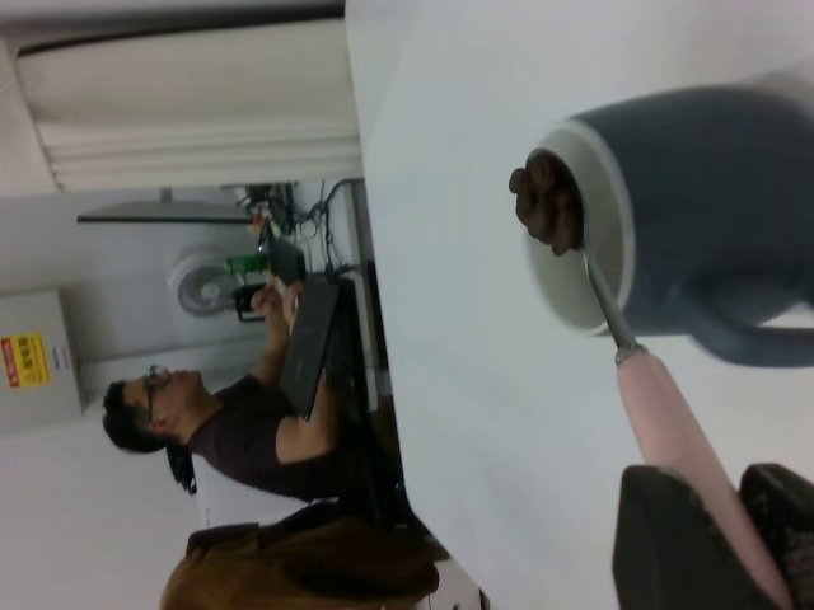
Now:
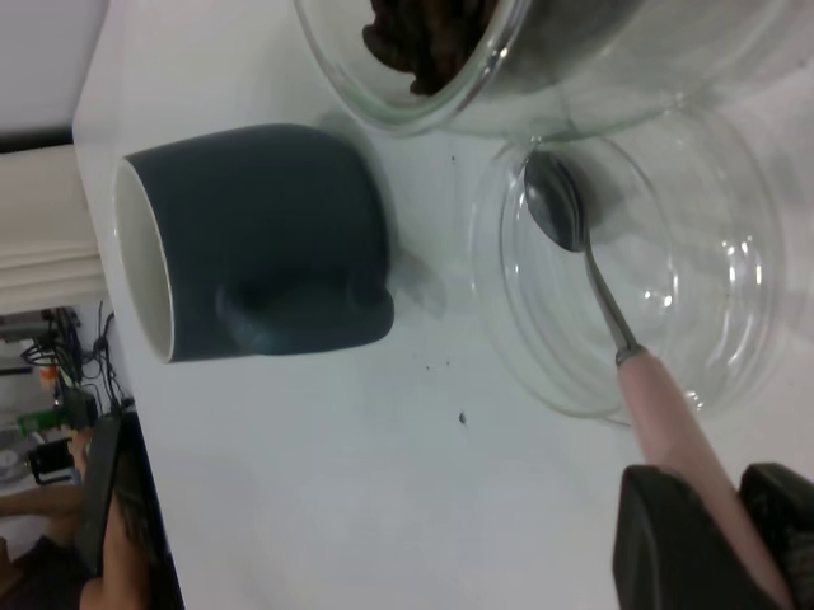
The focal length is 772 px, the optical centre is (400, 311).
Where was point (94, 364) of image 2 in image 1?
[311, 224]
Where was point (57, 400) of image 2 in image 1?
[262, 247]
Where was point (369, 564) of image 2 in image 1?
hidden
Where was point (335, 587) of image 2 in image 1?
hidden
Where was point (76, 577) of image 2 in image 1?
[269, 412]
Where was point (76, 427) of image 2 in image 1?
[283, 278]
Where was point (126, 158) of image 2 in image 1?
[578, 117]
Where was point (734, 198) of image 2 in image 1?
out of view
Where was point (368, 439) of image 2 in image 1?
[736, 417]
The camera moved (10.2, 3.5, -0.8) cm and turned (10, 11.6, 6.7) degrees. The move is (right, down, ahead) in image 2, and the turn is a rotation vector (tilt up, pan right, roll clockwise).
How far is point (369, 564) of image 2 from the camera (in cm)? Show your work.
Same point in image 1: hidden, so can't triangulate
Depth by eye ≈ 39.9 cm
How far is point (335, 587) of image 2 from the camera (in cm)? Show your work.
Same point in image 1: hidden, so can't triangulate
Depth by eye ≈ 45.1 cm
